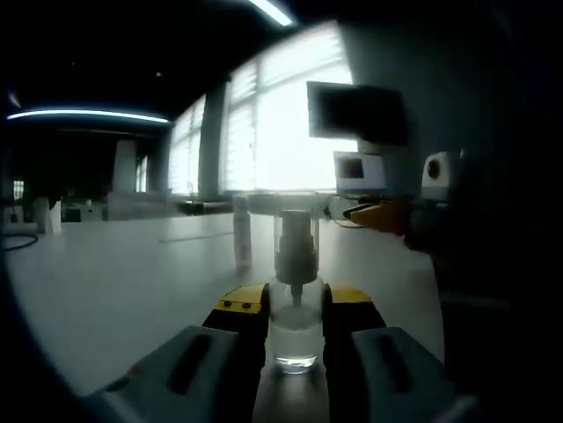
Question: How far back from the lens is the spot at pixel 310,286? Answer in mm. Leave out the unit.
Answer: 87

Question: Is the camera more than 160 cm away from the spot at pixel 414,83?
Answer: nope

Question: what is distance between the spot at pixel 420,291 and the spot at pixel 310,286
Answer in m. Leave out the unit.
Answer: 0.197

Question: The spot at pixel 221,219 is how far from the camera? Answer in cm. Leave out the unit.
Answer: 92.1

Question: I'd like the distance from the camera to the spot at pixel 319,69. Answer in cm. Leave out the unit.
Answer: 140.7

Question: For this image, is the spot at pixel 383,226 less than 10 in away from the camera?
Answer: yep

